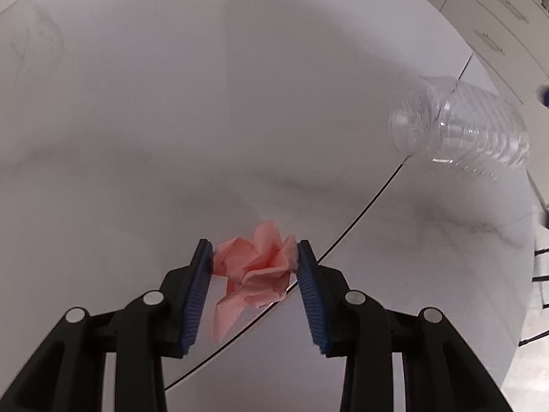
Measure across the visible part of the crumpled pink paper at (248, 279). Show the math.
Physical size ≈ 3.1 cm
Edge pixels: (223, 242), (266, 306)
Apparent size = sqrt((266 - 223)^2 + (306 - 242)^2) = 77 px
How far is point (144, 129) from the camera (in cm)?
14.9
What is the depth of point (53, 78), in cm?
16.4
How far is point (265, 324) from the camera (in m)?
0.11
